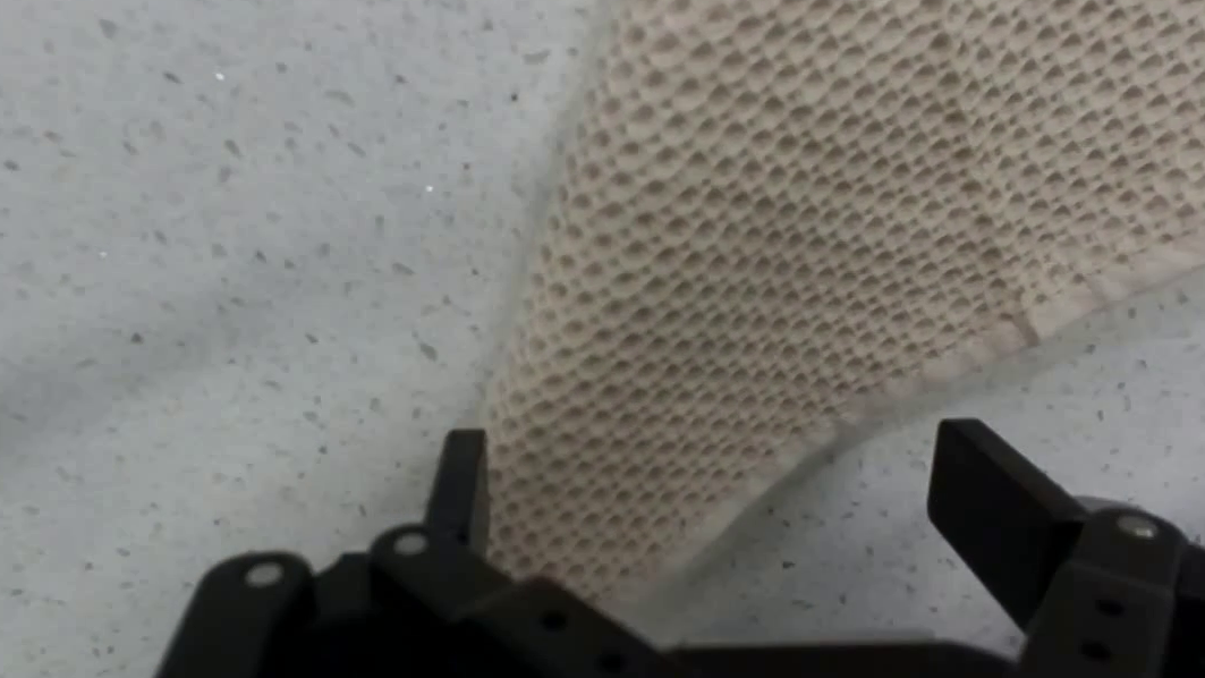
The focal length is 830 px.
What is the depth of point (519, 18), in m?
0.155
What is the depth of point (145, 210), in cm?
16.7
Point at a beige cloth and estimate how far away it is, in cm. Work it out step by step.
Position in the image: (907, 153)
Opposite edges: (531, 280), (1162, 280)
Size in pixels = 1162 - 531 = 631 px
Physical size ≈ 13.0 cm
Distance from the camera = focal length · physical size / size in pixels = 830 · 13.0 / 631 = 17.1 cm
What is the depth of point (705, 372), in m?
0.175
